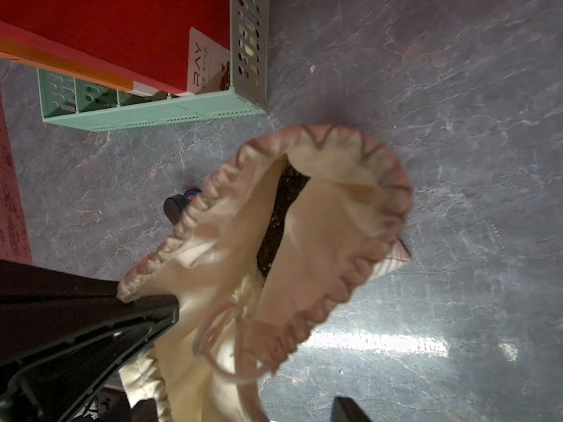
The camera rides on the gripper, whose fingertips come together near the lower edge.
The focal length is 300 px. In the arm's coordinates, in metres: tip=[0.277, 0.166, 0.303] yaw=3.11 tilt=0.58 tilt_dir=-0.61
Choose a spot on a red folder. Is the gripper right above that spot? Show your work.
Red folder: pixel (97, 29)
Where the gripper would land: (361, 257)
Error right in the picture ≈ -0.177 m
Error up in the picture ≈ 0.181 m
Picture right, in the arm's axes = (cos(yaw), sin(yaw)) = (cos(3.11), sin(3.11)) = (-1.000, 0.032)
Picture up, in the arm's axes = (-sin(yaw), cos(yaw)) = (-0.032, -1.000)
Move = error right × picture right + error up × picture up = -0.177 × (-1.000, 0.032) + 0.181 × (-0.032, -1.000) = (0.171, -0.187) m
Goal = tip + move = (0.277, 0.166) + (0.171, -0.187) = (0.448, -0.021) m
Distance to move = √(0.171² + (-0.187)²) = 0.253 m
Lined up (within 0.02 m)? 0.253 ≥ 0.02, so no
